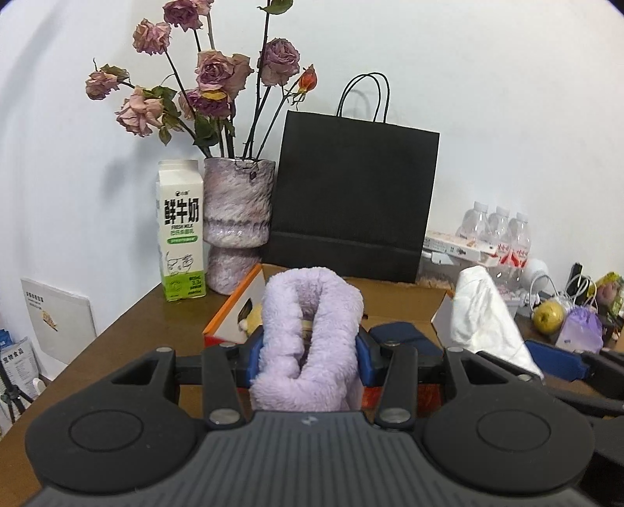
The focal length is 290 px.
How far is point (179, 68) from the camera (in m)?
0.483
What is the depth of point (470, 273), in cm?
18.9
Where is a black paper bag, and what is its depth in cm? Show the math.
Position in the image: (351, 194)
Edge pixels: (276, 185), (428, 210)
Size in pixels = √((428 − 276)² + (210 − 185)²) = 154 px
True size ≈ 24.7 cm
Depth = focal length × true size ÷ size in pixels = 290 × 24.7 ÷ 154 = 46.5 cm
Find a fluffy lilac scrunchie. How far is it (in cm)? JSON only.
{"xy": [295, 295], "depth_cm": 14.3}
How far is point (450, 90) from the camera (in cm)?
47.6
